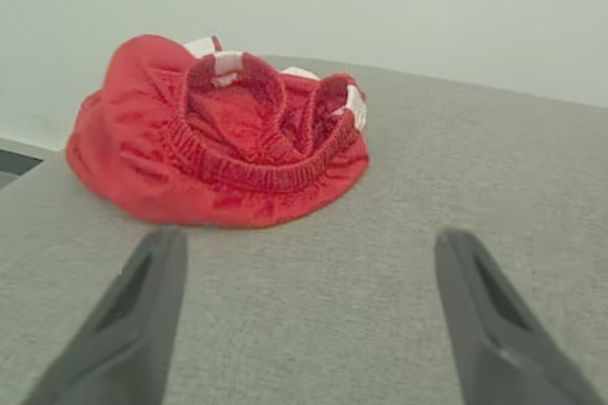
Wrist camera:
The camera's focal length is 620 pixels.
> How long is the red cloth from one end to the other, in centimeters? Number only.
16.9
